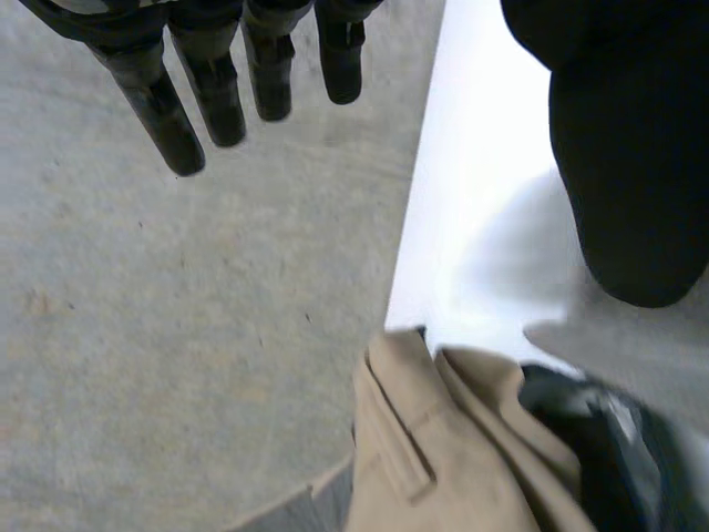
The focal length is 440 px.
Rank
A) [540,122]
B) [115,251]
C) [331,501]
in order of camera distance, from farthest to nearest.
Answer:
[115,251], [331,501], [540,122]

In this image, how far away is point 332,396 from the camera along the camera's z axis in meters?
0.557

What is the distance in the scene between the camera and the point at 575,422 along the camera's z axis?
0.494 feet

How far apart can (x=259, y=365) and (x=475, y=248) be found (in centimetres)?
33.1

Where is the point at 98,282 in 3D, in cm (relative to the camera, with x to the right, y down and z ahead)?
(-30.4, 1.5, 51.1)

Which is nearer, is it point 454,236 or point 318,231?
point 454,236

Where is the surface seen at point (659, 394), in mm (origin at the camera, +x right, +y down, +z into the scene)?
(103, 42, 146)

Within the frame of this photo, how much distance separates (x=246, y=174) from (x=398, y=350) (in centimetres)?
43.4

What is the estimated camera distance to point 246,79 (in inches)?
21.19

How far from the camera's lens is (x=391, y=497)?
0.447 feet

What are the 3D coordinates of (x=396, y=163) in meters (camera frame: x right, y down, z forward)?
(0.053, -0.139, 0.570)

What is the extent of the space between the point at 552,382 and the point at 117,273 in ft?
1.652

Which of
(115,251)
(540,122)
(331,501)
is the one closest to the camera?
(540,122)

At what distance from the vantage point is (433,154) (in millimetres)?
487

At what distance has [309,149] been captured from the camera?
55.2 cm

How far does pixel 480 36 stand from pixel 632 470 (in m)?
0.391

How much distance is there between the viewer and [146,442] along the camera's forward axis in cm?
52.0

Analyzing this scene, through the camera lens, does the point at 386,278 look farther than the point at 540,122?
Yes

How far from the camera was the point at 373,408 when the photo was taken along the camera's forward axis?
0.153m

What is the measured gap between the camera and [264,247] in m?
0.542

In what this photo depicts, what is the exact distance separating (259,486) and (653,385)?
507 millimetres

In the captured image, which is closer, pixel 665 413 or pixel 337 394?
pixel 665 413

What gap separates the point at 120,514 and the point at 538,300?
0.549 metres
